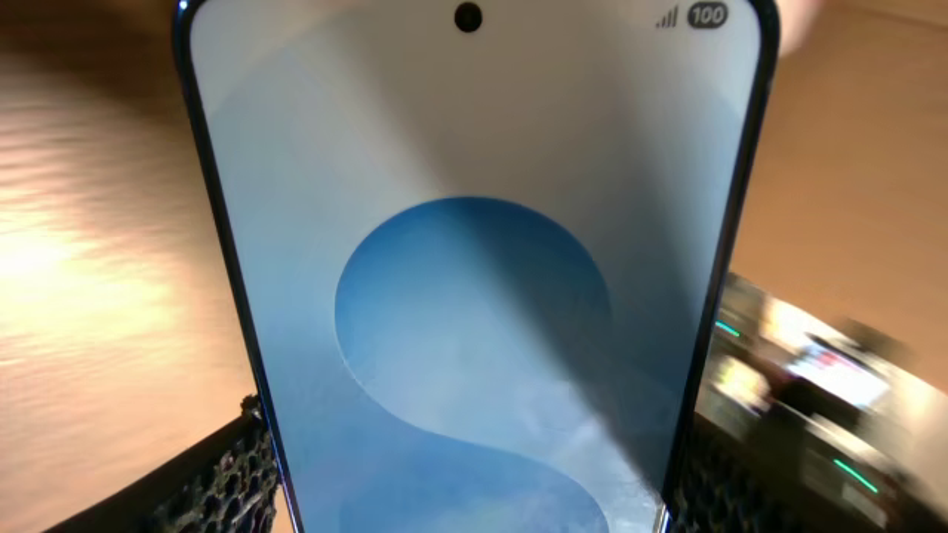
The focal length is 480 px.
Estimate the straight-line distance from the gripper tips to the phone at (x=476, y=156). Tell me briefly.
The Euclidean distance from the gripper fingertips to the phone at (x=476, y=156) is 56 mm.
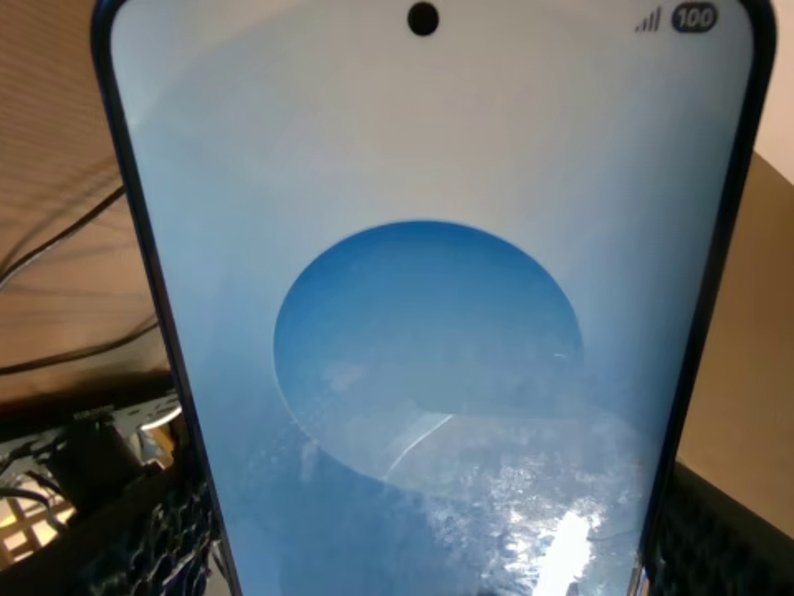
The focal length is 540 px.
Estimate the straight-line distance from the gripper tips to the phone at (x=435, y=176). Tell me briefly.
The Euclidean distance from the gripper fingertips to the phone at (x=435, y=176) is 57 mm.
